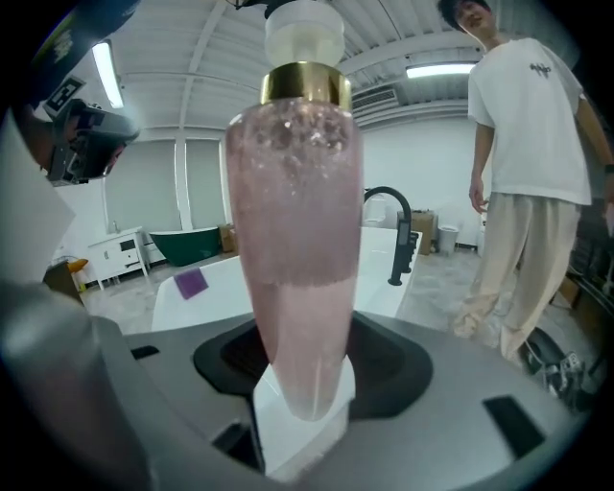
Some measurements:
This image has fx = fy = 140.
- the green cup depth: No green cup visible.
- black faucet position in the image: (402, 236)
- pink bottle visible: Yes.
